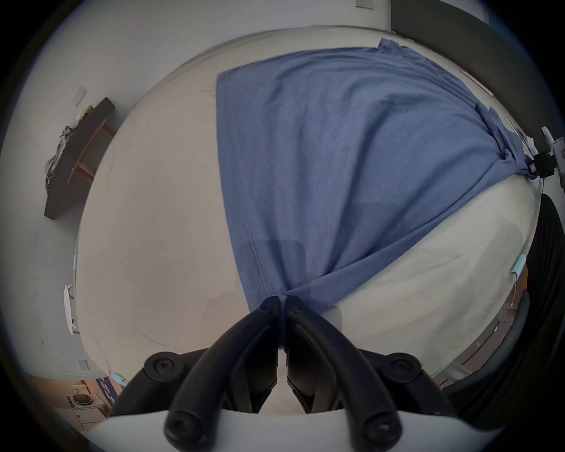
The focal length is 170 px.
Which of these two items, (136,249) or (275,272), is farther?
(136,249)

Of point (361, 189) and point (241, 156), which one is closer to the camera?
point (361, 189)

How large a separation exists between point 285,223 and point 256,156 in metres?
0.077

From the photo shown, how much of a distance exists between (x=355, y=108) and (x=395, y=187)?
110mm

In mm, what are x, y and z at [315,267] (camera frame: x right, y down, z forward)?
(25, 30, 121)

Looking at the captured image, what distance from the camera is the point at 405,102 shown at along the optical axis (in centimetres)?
15.6

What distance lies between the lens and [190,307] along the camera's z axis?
12.3 cm

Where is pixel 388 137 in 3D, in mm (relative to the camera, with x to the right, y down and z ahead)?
(118, -101, 147)

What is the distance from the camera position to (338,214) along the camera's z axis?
0.128 metres

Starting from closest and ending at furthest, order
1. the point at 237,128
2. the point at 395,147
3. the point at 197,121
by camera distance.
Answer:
the point at 395,147 < the point at 237,128 < the point at 197,121

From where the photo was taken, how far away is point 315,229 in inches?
5.08

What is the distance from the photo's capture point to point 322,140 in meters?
0.152

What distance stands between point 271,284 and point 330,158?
122 millimetres

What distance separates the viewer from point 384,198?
0.130 m

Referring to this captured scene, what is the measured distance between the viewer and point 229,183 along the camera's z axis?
154mm

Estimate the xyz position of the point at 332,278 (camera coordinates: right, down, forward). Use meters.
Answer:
(0.036, 0.038, 0.116)

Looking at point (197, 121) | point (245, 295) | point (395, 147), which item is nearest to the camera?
point (245, 295)

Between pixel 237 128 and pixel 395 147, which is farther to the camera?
pixel 237 128

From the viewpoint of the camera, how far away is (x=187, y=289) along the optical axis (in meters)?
0.128

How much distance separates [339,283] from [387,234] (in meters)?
0.060

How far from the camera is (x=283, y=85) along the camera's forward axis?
19.7 cm

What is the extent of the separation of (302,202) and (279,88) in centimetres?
19.7

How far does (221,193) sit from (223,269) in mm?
72
